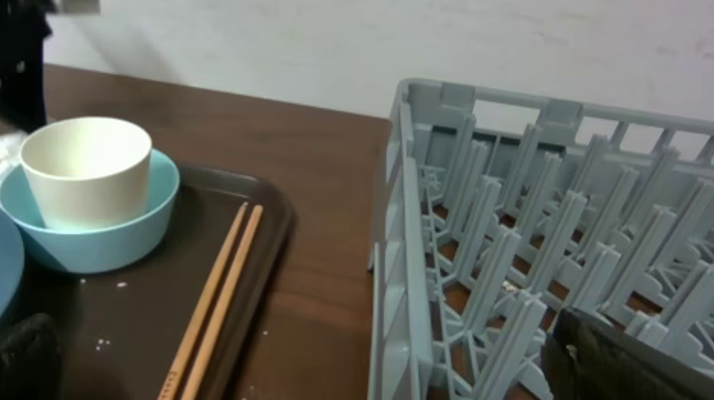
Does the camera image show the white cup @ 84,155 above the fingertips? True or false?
true
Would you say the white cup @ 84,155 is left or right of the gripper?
left
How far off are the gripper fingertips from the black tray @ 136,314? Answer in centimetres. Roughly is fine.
24 centimetres
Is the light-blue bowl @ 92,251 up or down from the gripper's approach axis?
down
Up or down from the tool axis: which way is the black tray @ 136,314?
down
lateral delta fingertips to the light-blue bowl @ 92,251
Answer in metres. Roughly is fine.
left by 0.13 metres
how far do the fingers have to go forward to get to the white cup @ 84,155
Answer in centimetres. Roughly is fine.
23 centimetres
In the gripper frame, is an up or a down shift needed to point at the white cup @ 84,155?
down
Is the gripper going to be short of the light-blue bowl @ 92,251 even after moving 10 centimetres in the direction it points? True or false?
true
